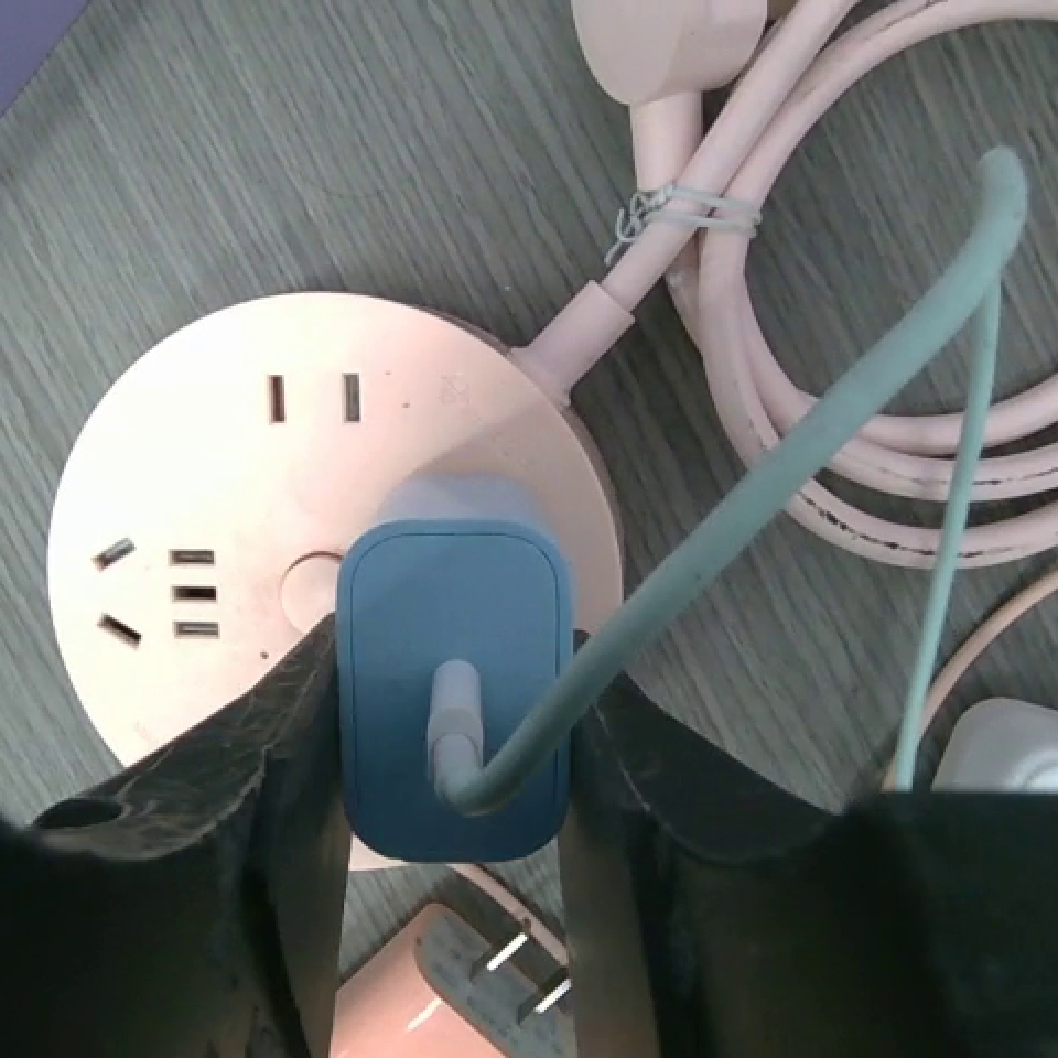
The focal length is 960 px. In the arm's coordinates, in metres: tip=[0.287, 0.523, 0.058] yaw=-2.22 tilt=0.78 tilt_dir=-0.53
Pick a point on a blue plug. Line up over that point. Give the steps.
Blue plug: pixel (455, 605)
Where the gripper would land: (457, 639)
Error right in the picture ≈ 0.005 m
Error up in the picture ≈ 0.013 m
Picture right, in the arm's axes = (cos(yaw), sin(yaw)) = (cos(-2.22), sin(-2.22)) = (-0.605, -0.797)
Picture up, in the arm's axes = (-sin(yaw), cos(yaw)) = (0.797, -0.605)
Move = error right · picture right + error up · picture up = 0.005 · (-0.605, -0.797) + 0.013 · (0.797, -0.605) = (0.007, -0.012) m
Goal = tip + move = (0.287, 0.523) + (0.007, -0.012) = (0.294, 0.511) m
Distance to move = √(0.007² + (-0.012)²) = 0.014 m
Already lined up (within 0.02 m)? 0.014 < 0.02, so yes
